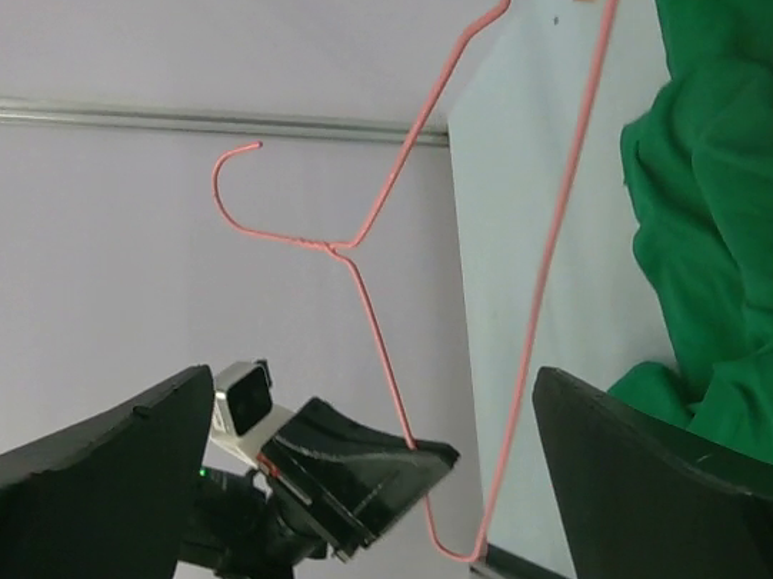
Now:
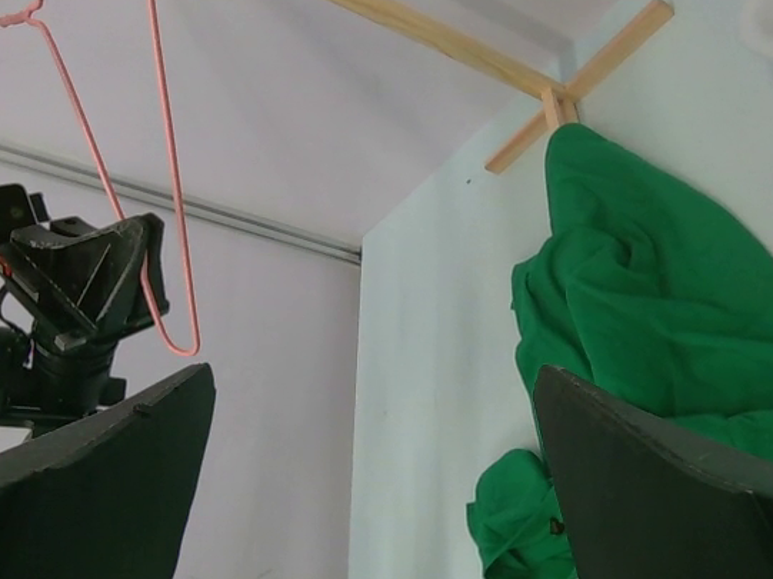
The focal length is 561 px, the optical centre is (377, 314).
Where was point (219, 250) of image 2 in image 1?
[295, 166]
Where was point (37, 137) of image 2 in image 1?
[86, 91]
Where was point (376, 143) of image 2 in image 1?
[434, 0]
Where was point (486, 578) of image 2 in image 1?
hidden
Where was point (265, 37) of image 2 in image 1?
out of view
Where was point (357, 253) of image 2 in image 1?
[444, 134]
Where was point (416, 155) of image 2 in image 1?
[487, 1]
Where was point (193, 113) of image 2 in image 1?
[220, 22]
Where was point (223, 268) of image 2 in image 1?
[303, 184]
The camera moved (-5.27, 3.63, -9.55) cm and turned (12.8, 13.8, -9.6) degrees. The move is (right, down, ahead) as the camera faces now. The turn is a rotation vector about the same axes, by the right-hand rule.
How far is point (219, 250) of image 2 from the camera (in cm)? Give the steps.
In image 1: (295, 166)
Lens distortion: small
Corrected for the turn = (295, 166) rotated by (-12.8, -13.8, 9.6) degrees = (172, 266)
Shift in x = 172 - 219 = -47 px
Pixels from centre = 172 - 377 = -205 px
Depth = (focal length × move right - pixels from centre × move ahead) / shift = (561 × (-5.27) - (-205) × (-9.55)) / (-47) = (-2956.47 - 1957.75) / (-47) = -4914.22 / (-47) = 104.6 cm
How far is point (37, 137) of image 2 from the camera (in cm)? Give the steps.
In image 1: (86, 91)
Lens distortion: small
Corrected for the turn = (86, 91) rotated by (-12.8, -13.8, 9.6) degrees = (-43, 143)
Shift in x = -43 - 37 = -80 px
Pixels from centre = -43 - 377 = -420 px
Depth = (focal length × move right - pixels from centre × move ahead) / shift = (561 × (-5.27) - (-420) × (-9.55)) / (-80) = (-2956.47 - 4011) / (-80) = -6967.47 / (-80) = 87.1 cm
